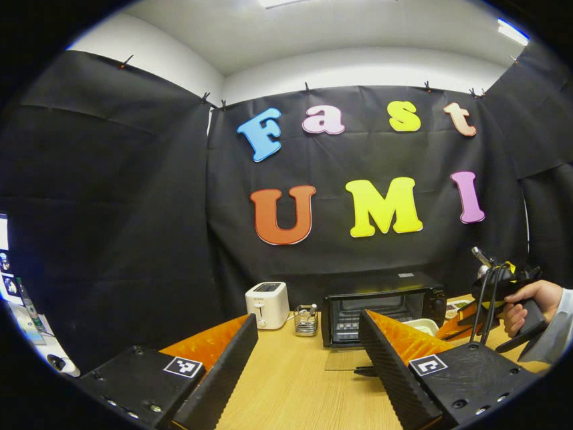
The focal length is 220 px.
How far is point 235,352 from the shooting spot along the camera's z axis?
0.302 feet

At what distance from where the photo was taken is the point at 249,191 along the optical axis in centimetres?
104.9

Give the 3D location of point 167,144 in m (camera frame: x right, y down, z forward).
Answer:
(-0.563, -0.376, 0.838)

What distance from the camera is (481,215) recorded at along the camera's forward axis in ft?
2.275

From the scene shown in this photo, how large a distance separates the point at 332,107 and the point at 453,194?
2.708ft

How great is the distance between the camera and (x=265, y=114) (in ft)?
3.622

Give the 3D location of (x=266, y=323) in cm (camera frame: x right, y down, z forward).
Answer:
(-7.5, 40.1, 61.8)

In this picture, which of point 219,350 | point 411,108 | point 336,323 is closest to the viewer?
point 219,350

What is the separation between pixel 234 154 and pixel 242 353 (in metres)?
1.110

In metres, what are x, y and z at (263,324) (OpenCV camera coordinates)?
(-0.086, 0.403, 0.616)

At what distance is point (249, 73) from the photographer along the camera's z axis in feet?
5.433

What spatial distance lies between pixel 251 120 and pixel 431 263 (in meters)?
1.262

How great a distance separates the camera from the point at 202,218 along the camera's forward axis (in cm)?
97.8

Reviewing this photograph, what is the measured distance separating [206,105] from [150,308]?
4.022 feet

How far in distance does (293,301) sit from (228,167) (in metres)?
0.808

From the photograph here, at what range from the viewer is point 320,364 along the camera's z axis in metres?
0.389

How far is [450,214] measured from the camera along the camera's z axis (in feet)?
2.520

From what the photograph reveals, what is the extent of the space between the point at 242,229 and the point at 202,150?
521 mm

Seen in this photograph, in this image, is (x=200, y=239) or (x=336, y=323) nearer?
(x=336, y=323)

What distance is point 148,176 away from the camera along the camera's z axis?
748 millimetres

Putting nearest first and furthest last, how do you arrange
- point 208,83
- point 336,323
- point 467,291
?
point 336,323 → point 467,291 → point 208,83

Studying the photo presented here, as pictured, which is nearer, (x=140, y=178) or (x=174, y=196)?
(x=140, y=178)

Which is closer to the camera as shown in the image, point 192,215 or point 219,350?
point 219,350
